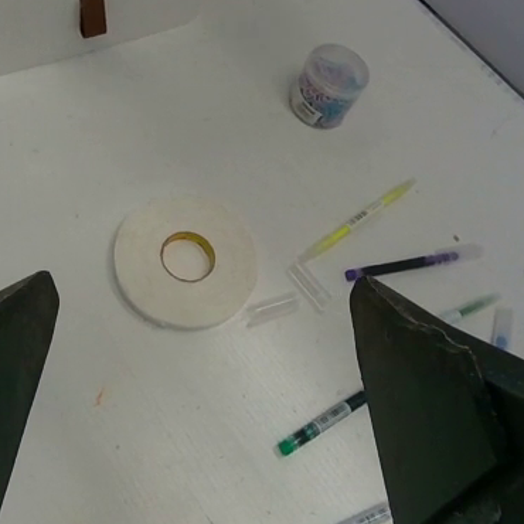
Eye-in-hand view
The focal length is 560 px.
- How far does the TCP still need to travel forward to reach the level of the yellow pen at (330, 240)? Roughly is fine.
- 8 in
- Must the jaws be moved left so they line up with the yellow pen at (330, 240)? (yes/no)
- no
